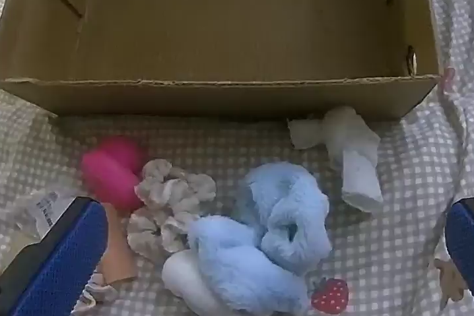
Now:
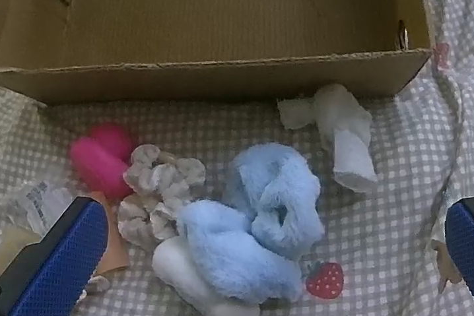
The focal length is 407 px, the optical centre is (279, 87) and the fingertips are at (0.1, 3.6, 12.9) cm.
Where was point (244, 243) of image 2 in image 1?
[253, 257]
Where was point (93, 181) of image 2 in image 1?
[103, 192]
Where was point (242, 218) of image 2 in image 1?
[252, 234]
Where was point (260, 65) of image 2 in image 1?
[273, 87]
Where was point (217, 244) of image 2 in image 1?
[226, 257]
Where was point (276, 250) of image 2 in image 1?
[284, 265]
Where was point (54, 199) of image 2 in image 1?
[64, 209]
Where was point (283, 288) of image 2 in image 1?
[290, 302]
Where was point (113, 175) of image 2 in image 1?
[124, 188]
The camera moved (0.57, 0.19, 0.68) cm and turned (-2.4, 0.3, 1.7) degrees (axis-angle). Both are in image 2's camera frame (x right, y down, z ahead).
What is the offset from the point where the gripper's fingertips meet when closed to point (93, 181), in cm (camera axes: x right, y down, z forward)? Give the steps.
In image 1: (103, 192)
Lens distortion: too large to triangulate
Depth by eye: about 23.6 cm
Right of the camera: about -11.9 cm
Down from the camera: about 6.0 cm
From the fingertips = (right, down, depth) - fingertips = (-11.9, 6.0, 23.6) - (0.1, 3.6, 12.9) = (-12.0, 2.4, 10.7) cm
Would the fingertips close on that exact spot? no
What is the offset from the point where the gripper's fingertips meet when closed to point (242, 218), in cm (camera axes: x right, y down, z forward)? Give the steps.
In image 1: (252, 234)
Lens distortion: small
Corrected for the turn = (252, 234) rotated by (2.4, -0.3, -1.7) degrees = (254, 216)
Shift in x = 254 - 242 = 12 px
Pixels from centre = 254 - 279 = -25 px
Depth = (focal length * move right - pixels from centre * move ahead) / shift = (407 * 0.57 - (-25) * 0.68) / 12 = (231.99 - (-17)) / 12 = 248.99 / 12 = 20.7 cm
Right of the camera: about -1.9 cm
Down from the camera: about 7.0 cm
From the fingertips = (right, down, depth) - fingertips = (-1.9, 7.0, 20.7) - (0.1, 3.6, 12.9) = (-2.0, 3.4, 7.8) cm
Would the fingertips close on that exact spot? no
